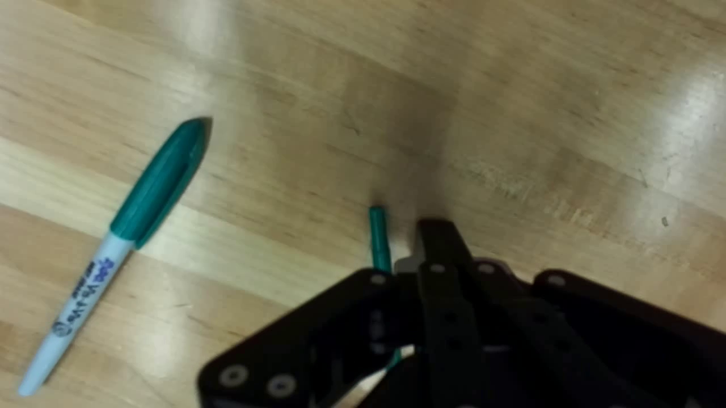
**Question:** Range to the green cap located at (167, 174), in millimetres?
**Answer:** 153 mm

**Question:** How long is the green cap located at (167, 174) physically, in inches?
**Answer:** 2.1 in

